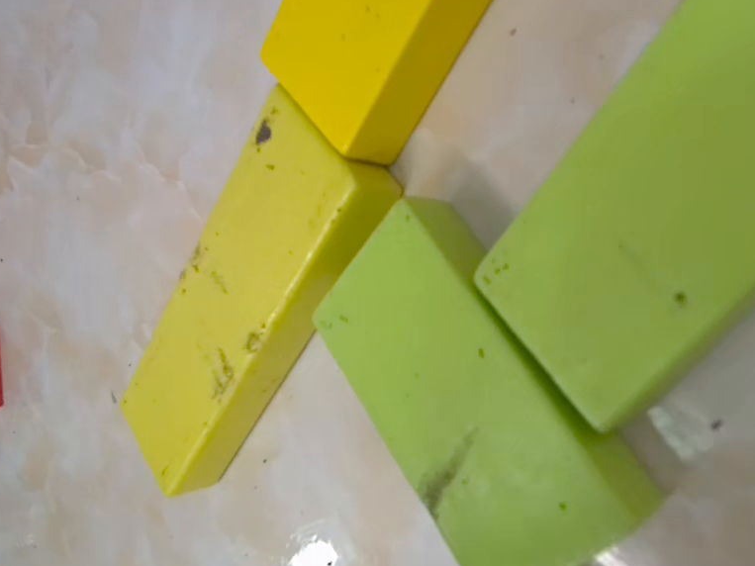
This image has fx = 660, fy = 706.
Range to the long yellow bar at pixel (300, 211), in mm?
That's 124 mm.
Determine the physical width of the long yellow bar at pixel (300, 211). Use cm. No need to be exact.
Probably around 3 cm.
